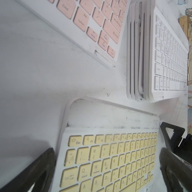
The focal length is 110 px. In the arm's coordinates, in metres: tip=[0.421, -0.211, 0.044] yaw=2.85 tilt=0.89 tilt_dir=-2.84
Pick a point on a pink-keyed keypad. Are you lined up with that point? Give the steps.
Pink-keyed keypad: at (97, 20)
Spot straight below the gripper: (87, 142)
Offset right in the image ≈ 0.015 m
Offset up in the image ≈ 0.130 m
Image right, in the arm's axes = (cos(yaw), sin(yaw)) = (cos(2.85), sin(2.85)) = (-0.958, 0.287)
Image up, in the arm's axes = (-sin(yaw), cos(yaw)) = (-0.287, -0.958)
Move = offset right * image right + offset up * image up = 0.015 * (-0.958, 0.287) + 0.130 * (-0.287, -0.958) = (-0.052, -0.120) m
Target = tip + move = (0.421, -0.211) + (-0.052, -0.120) = (0.369, -0.331) m
Length of the move = sqrt((-0.052)^2 + (-0.120)^2) = 0.131 m
Lined up (within 0.02 m)? 0.131 >= 0.02, so no
